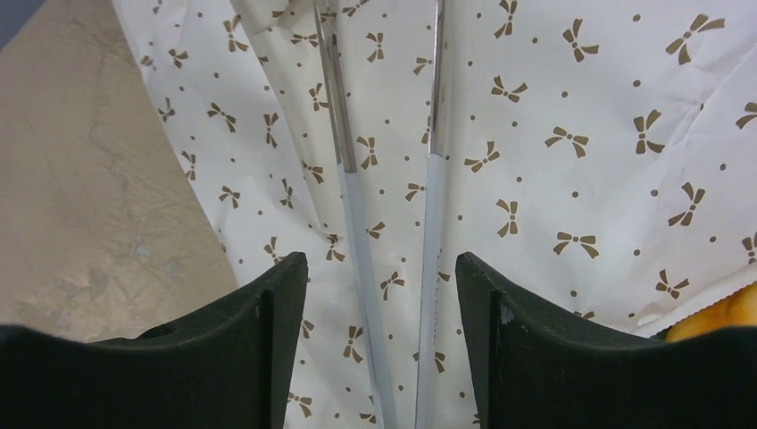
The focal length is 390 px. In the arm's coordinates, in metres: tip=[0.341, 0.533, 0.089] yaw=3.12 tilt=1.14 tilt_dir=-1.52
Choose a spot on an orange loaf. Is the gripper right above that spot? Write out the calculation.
Orange loaf: pixel (732, 312)
Spot straight below the gripper: (398, 274)
Error right in the image ≈ 0.146 m
Error up in the image ≈ -0.020 m
Image right, in the arm's axes = (cos(yaw), sin(yaw)) = (cos(3.12), sin(3.12)) = (-1.000, 0.022)
Image up, in the arm's axes = (-sin(yaw), cos(yaw)) = (-0.022, -1.000)
Move = error right × image right + error up × image up = 0.146 × (-1.000, 0.022) + (-0.020) × (-0.022, -1.000) = (-0.146, 0.023) m
Goal = tip + move = (0.341, 0.533) + (-0.146, 0.023) = (0.195, 0.556) m
Length of the move = √((-0.146)² + 0.023²) = 0.148 m
Lined up (within 0.02 m)? 0.148 ≥ 0.02, so no
